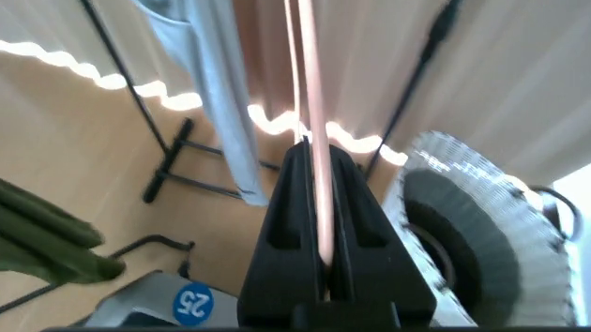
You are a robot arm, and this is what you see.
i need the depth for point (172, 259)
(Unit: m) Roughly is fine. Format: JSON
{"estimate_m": 1.07}
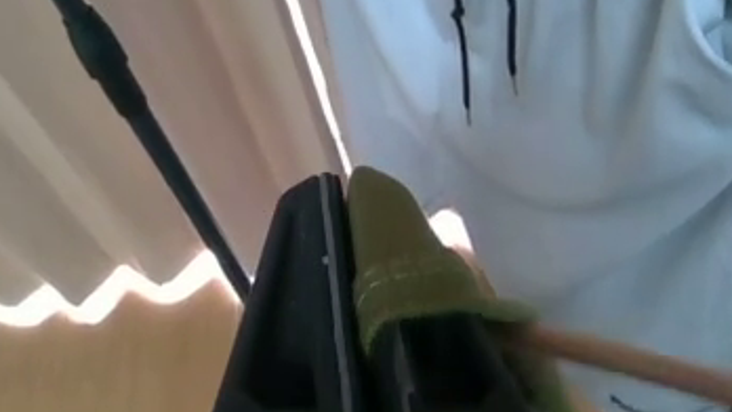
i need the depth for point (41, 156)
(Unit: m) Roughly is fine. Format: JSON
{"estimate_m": 1.01}
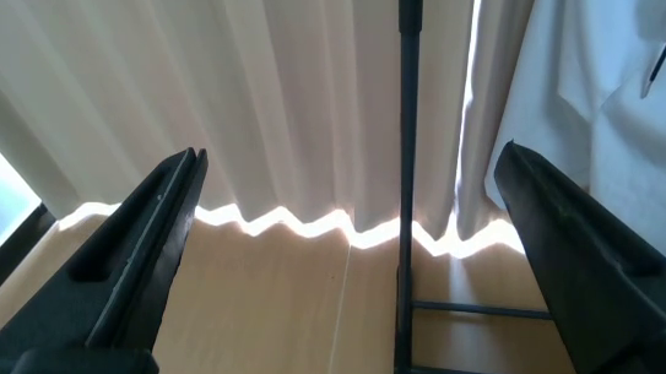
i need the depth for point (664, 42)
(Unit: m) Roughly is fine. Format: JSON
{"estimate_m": 0.43}
